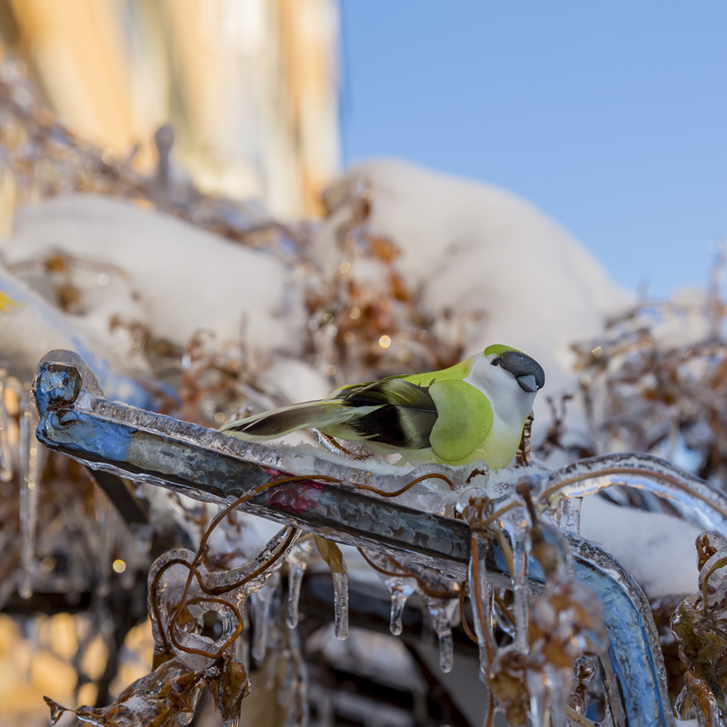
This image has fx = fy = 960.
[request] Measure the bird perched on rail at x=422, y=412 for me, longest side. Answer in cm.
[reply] 12.4 centimetres
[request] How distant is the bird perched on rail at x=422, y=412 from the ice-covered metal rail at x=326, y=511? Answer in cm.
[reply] 6.0 centimetres
